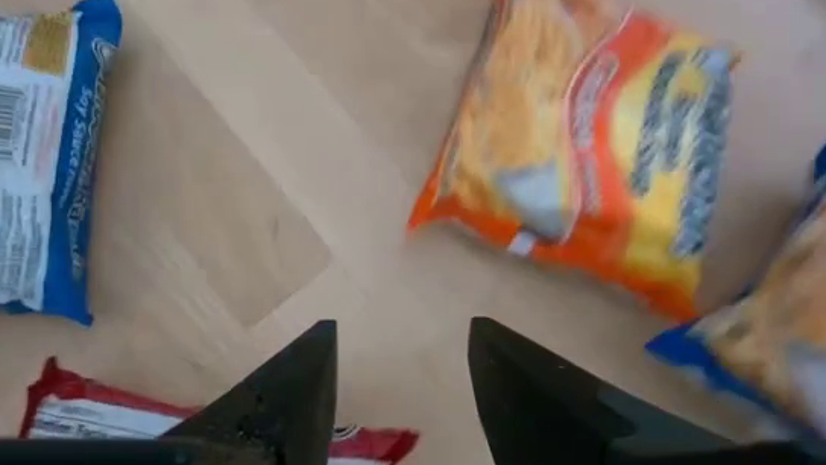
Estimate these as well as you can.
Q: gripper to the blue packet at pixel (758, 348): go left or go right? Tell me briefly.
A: From what I can see, right.
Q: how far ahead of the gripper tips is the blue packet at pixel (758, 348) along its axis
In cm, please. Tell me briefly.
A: About 3.7 centimetres along the axis.
